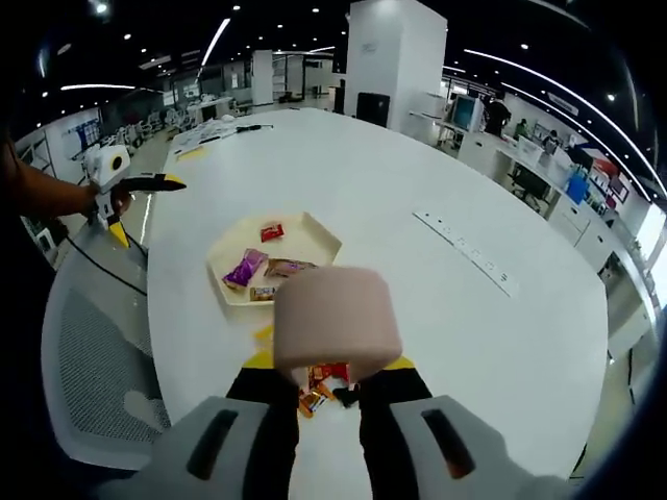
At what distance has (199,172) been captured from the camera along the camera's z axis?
0.629 m

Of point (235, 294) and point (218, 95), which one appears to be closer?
point (235, 294)

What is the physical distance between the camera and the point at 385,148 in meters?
0.826

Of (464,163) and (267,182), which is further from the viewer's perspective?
(464,163)

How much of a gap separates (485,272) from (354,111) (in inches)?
129.67

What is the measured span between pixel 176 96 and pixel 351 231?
24.075 feet

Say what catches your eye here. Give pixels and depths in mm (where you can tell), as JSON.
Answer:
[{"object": "flat power strip", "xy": [464, 250], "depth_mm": 403}, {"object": "grey mesh chair", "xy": [94, 354]}, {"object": "pale hexagonal tray", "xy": [318, 238], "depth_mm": 385}]

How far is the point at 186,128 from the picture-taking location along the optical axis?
3.988 m

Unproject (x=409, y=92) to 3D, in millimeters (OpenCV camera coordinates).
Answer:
(1028, -2122, 2207)

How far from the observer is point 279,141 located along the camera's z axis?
2.764 feet

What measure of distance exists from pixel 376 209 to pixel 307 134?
0.664 meters

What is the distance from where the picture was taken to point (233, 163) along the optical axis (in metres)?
0.669

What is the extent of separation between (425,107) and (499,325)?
2722mm

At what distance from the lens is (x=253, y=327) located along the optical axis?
0.274 metres

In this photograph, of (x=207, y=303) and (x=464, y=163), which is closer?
(x=207, y=303)

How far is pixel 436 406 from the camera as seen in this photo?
5.3 centimetres

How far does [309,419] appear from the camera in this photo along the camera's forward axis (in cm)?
19.4

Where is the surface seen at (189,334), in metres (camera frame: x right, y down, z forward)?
(-0.203, 0.118, 0.251)
